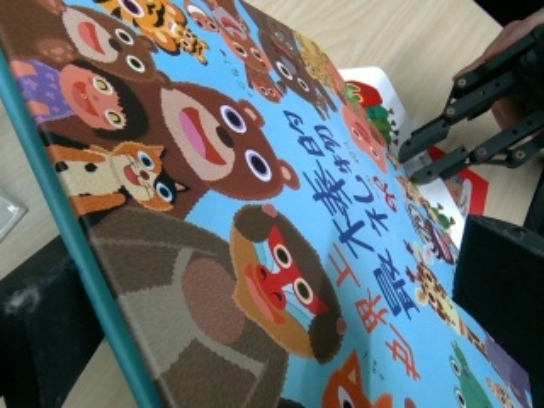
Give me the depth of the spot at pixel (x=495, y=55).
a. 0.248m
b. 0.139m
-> a. 0.248m
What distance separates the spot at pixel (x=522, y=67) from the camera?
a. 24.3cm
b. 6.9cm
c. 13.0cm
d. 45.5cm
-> a. 24.3cm
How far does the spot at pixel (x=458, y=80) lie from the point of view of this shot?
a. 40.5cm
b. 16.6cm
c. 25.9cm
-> c. 25.9cm
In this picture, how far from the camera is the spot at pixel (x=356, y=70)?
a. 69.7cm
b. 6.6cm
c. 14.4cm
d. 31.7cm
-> d. 31.7cm
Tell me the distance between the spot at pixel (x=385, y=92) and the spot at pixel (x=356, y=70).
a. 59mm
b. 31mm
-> b. 31mm
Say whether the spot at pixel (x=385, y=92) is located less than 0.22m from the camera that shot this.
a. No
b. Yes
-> a. No
